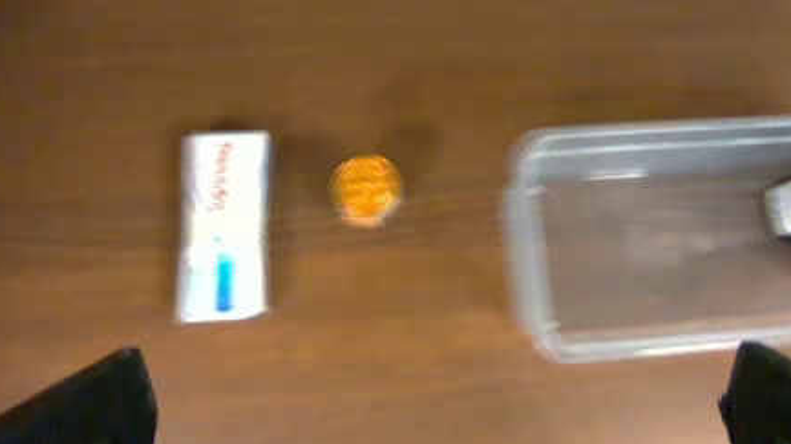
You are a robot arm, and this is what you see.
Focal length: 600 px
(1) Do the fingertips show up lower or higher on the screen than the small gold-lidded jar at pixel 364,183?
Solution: Lower.
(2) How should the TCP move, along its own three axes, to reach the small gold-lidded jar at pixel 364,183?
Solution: Left 5.2 cm; down 10.4 cm; forward 26.5 cm.
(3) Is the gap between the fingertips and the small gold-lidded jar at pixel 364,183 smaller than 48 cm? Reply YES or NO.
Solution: YES.
